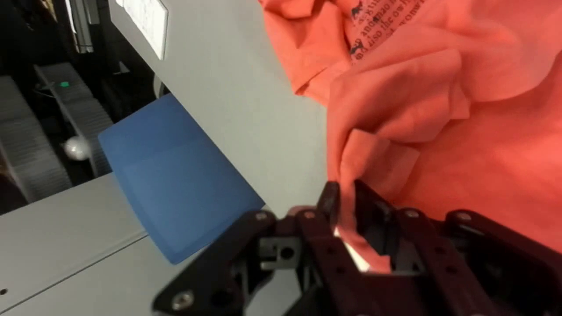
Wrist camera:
**Along the viewing direction, how far away is pixel 351,190? (Unit: mm)**
Depth: 179 millimetres.

**Along the viewing direction, how far away is pixel 473,232? (Unit: mm)**
Depth: 114 millimetres.

**Along the viewing direction, how far away is pixel 379,239? (Unit: mm)**
Depth: 148 millimetres.

**Along the viewing direction, how far away is pixel 148,277? (Unit: mm)**
Depth: 875 millimetres.

**Along the viewing direction, how far away is pixel 124,271? (Unit: mm)**
Depth: 878 millimetres.

